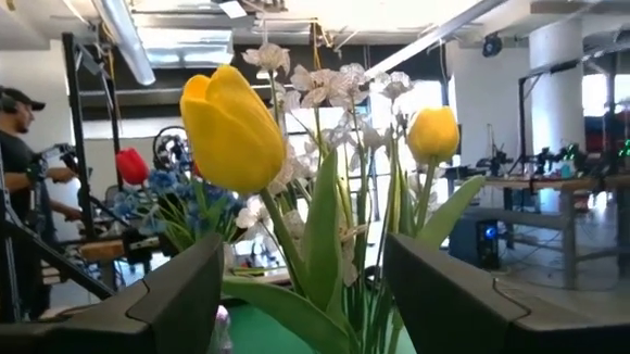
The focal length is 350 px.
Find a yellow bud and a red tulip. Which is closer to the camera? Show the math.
Yellow bud: pixel (432, 128), depth ≈ 23.6 cm
Red tulip: pixel (131, 166), depth ≈ 45.2 cm
Comparison: 23.6 < 45.2
Closer: yellow bud
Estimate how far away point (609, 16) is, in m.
4.05
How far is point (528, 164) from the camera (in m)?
3.52
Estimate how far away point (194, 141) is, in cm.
12.7
